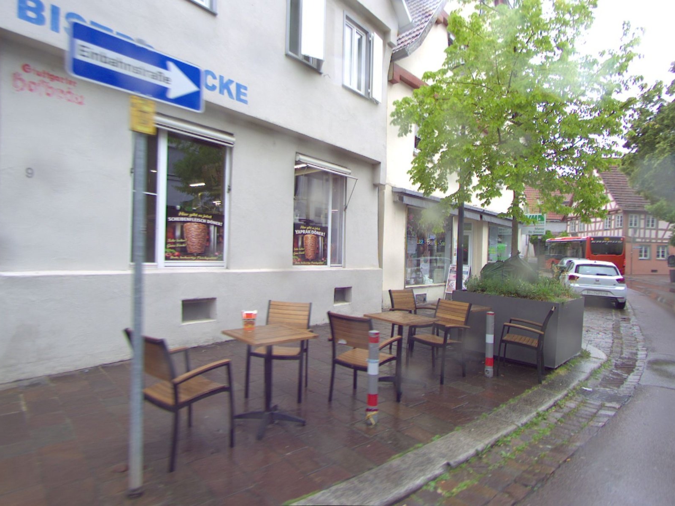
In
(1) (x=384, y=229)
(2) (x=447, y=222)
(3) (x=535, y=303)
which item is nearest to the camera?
(3) (x=535, y=303)

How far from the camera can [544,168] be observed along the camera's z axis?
6338 mm

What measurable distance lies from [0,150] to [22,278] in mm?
1288

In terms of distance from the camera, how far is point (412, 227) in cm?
1238

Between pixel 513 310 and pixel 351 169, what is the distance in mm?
4561

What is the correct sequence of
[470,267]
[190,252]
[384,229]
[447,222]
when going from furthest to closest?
[470,267]
[447,222]
[384,229]
[190,252]

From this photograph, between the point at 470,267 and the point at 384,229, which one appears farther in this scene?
the point at 470,267

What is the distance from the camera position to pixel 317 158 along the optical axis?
26.3 feet

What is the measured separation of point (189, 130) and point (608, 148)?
6.20 meters

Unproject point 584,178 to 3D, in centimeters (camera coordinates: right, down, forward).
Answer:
(372, -107, 634)

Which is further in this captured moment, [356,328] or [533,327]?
[356,328]

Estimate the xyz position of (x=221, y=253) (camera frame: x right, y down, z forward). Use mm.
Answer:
(-1828, 2, 6513)

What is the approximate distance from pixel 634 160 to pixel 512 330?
2198cm

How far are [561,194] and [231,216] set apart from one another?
17.4ft

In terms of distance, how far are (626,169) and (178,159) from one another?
31095 millimetres

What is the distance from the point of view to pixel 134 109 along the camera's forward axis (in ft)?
7.91

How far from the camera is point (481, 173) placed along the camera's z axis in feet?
19.0

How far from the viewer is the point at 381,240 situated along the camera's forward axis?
10.5 m

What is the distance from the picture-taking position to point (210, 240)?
6.31 meters

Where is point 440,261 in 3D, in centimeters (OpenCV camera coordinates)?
(384, 32, 1564)

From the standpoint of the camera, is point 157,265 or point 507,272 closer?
point 157,265

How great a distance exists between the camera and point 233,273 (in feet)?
21.2

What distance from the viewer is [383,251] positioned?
10614mm
